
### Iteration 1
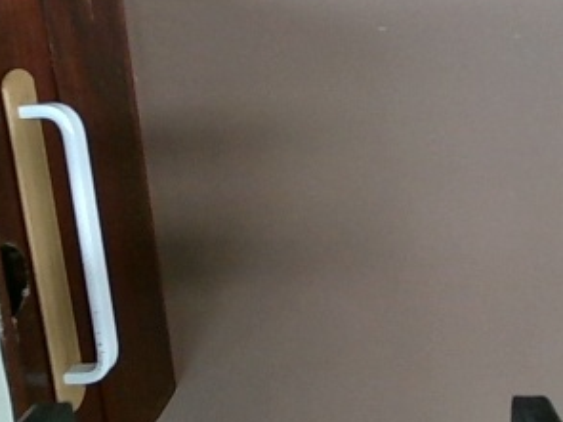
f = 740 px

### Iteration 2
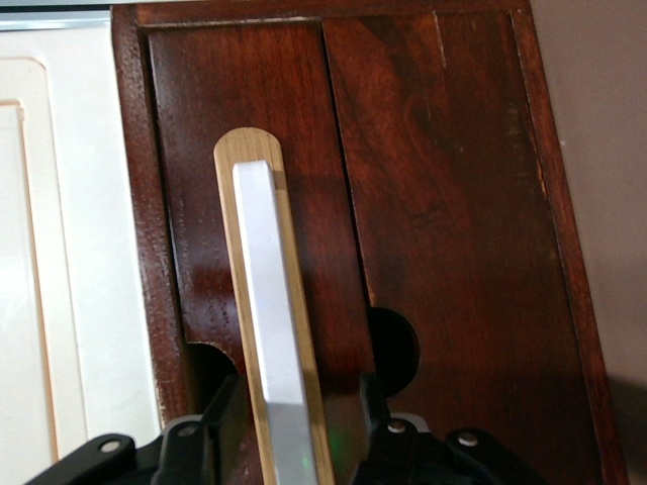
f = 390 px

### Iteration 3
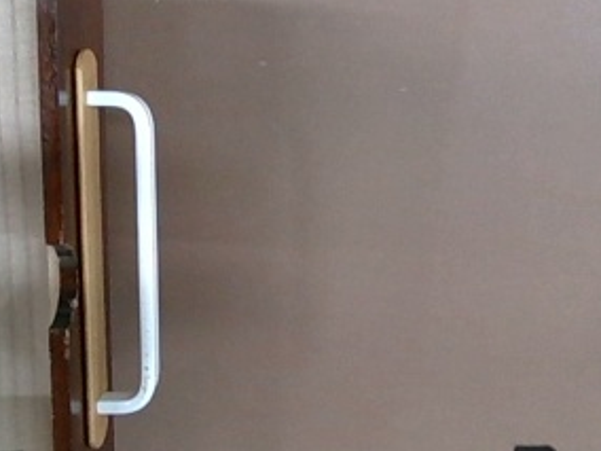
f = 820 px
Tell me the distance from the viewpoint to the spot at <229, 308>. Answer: Depth: 0.580 meters.
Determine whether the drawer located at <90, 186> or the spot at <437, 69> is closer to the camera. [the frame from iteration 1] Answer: The drawer located at <90, 186> is the nearer one.
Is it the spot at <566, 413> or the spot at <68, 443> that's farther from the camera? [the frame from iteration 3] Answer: My answer is the spot at <566, 413>.
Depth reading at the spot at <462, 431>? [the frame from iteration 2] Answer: It's roughly 0.111 meters from the lens.
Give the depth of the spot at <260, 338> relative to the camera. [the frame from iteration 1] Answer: It's 0.607 meters away.
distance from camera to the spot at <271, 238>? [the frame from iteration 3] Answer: 0.567 meters, roughly.
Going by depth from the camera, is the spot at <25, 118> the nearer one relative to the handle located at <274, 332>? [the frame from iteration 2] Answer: no
